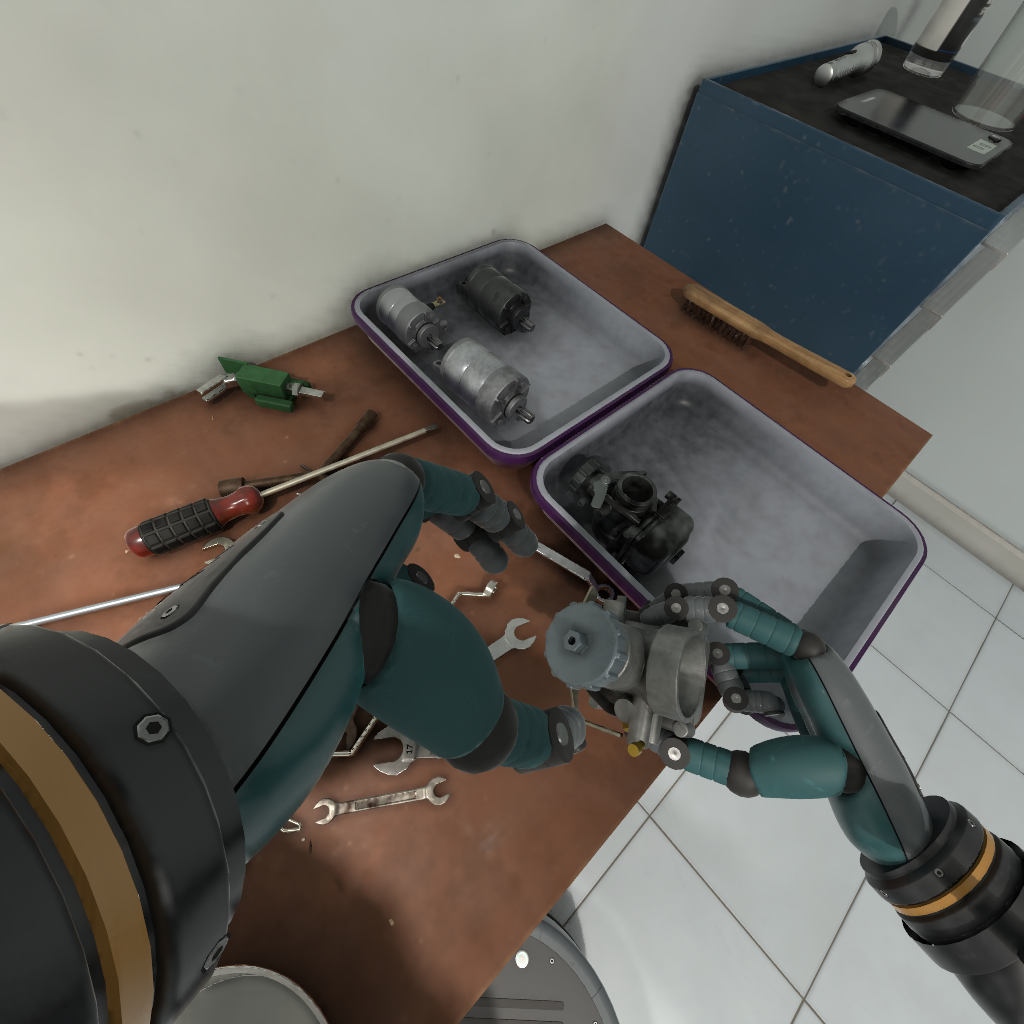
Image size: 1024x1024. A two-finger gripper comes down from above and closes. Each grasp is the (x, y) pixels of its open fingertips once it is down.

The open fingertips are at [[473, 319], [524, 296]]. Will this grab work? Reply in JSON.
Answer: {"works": true}

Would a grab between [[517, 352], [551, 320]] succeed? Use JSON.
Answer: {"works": false, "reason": "off_balance"}

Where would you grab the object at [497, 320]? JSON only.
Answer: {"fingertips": [[483, 319], [537, 310]]}

